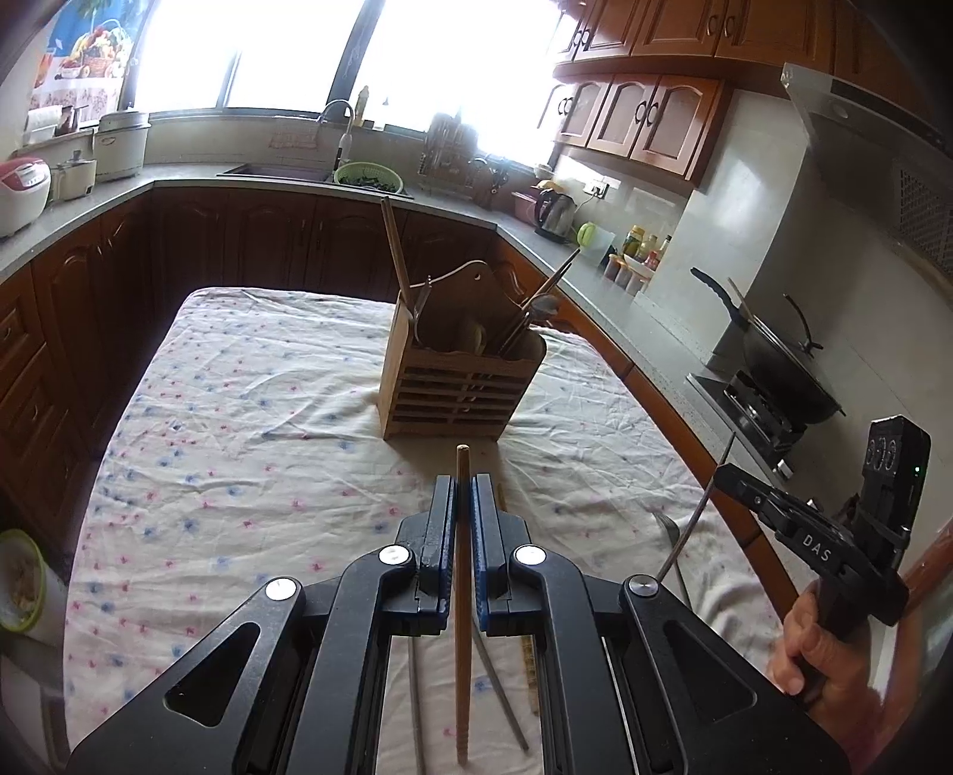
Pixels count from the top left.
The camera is 28.3 cm above the table.
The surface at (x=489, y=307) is 13.8 cm above the table.
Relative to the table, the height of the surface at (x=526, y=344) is 11.9 cm.
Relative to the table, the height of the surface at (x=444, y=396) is 6.0 cm.
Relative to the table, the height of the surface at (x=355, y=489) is 0.0 cm.
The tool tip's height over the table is 18.2 cm.
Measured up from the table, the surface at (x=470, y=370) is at 9.7 cm.
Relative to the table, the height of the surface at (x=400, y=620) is 21.1 cm.
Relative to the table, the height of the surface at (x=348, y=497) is 0.0 cm.
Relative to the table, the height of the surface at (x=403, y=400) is 5.3 cm.
